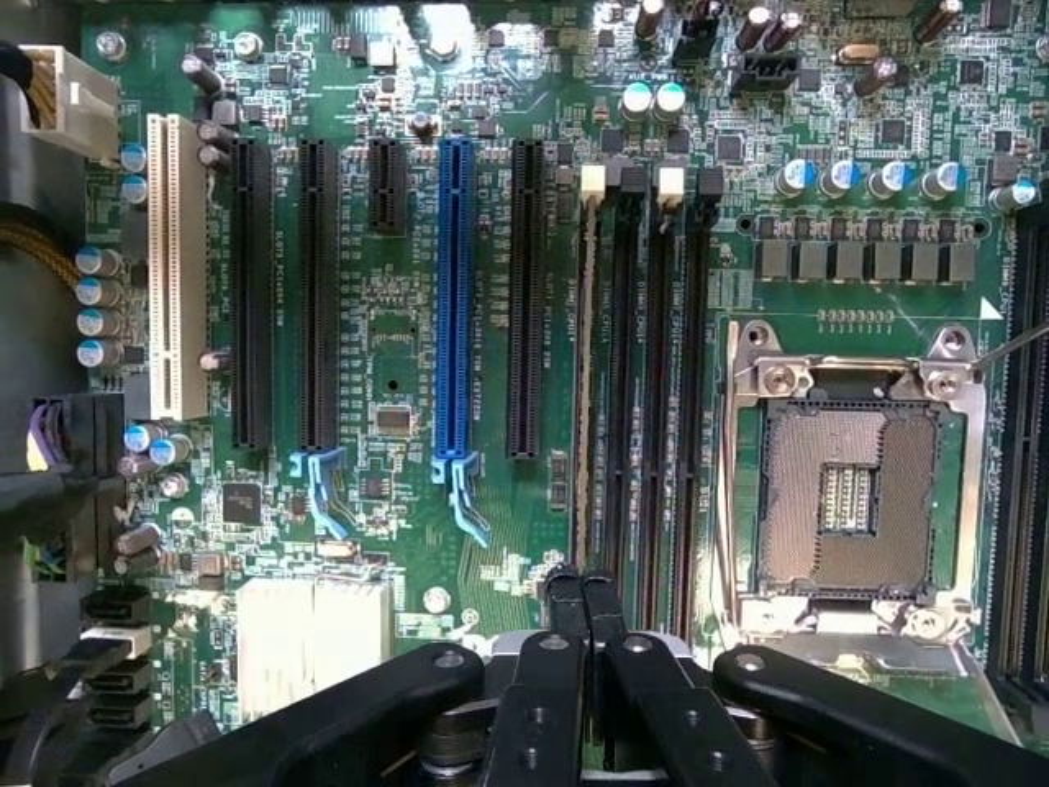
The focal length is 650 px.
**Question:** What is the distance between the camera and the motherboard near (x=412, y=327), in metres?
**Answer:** Approx. 0.194 m

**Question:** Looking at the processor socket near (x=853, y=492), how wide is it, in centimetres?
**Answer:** Approx. 7.7 cm

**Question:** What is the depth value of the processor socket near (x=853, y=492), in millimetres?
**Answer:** Approx. 189 mm

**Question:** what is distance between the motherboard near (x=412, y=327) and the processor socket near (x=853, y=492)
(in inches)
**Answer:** Approx. 5.5 in

